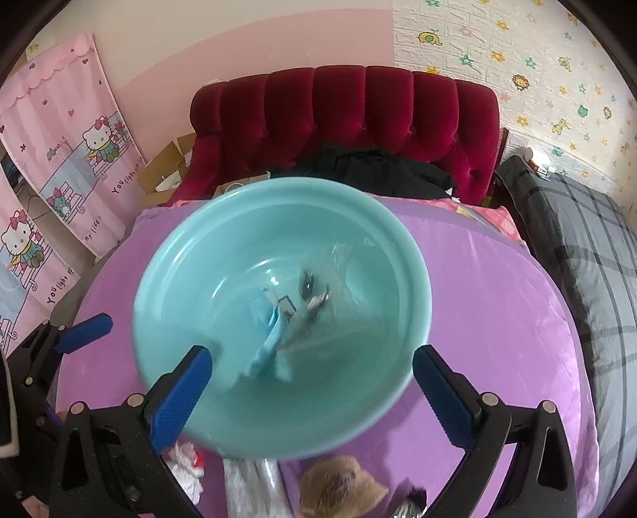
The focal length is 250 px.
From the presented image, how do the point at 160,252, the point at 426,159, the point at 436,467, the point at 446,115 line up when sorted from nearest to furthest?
the point at 436,467, the point at 160,252, the point at 446,115, the point at 426,159

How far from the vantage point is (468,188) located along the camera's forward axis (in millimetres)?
773

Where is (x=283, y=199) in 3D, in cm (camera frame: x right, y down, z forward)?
(-3.3, -8.1, 25.3)

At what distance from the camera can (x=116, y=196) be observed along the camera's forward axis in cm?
89.8

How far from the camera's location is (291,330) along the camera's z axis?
0.223 meters

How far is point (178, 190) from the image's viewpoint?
2.522 feet

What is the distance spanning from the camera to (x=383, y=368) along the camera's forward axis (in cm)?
15.0

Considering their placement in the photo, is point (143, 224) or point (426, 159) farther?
point (426, 159)

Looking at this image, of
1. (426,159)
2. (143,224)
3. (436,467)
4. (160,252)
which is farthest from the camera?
(426,159)

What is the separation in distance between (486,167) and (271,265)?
0.887 m

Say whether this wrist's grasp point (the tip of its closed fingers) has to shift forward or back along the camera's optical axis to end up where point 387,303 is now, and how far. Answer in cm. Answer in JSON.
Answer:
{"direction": "forward", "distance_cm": 7.0}

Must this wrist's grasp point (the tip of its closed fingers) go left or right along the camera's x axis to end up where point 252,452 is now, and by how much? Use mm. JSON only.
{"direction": "left", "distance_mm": 39}

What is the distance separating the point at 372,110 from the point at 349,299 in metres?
0.728

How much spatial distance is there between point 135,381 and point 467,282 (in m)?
0.398

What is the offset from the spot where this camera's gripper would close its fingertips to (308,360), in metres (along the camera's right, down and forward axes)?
(-0.006, 0.038, 0.078)

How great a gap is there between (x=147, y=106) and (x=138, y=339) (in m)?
1.268

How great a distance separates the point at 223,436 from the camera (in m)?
0.128

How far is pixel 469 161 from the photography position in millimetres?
691

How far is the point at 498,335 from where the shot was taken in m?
0.206

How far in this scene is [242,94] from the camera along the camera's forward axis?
0.664 metres

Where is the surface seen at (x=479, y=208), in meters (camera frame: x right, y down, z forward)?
(0.278, -0.112, 0.334)

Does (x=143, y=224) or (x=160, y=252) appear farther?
(x=143, y=224)

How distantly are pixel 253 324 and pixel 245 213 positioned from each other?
0.401 ft

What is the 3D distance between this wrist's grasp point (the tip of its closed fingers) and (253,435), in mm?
80

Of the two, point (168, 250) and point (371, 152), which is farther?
point (371, 152)

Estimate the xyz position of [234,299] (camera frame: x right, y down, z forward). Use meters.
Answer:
(-0.089, 0.026, 0.262)

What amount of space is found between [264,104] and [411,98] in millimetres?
494
